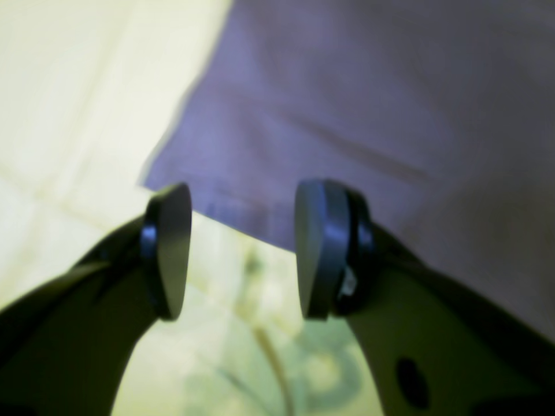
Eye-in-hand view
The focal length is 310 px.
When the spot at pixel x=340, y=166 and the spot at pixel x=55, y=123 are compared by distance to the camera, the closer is the spot at pixel x=340, y=166.
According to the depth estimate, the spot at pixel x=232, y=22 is 24 cm from the camera.
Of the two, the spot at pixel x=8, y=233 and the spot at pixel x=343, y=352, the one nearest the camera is the spot at pixel x=343, y=352.
